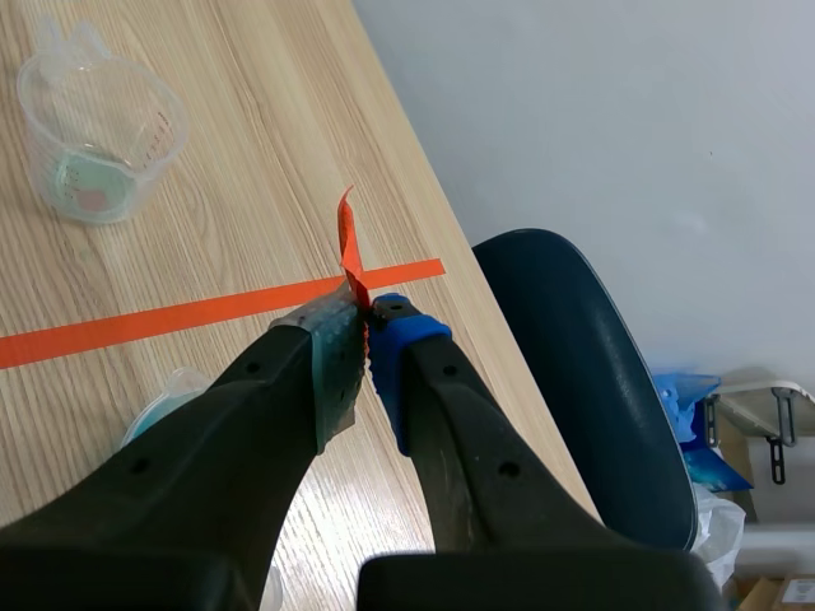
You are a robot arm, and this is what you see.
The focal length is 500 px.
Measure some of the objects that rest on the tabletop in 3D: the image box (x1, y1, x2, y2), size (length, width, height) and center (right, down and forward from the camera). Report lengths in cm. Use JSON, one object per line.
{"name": "clear plastic measuring cup", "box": [17, 18, 188, 224], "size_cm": [19.9, 9.7, 8.8], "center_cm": [-21.9, -15.7, 36.0]}

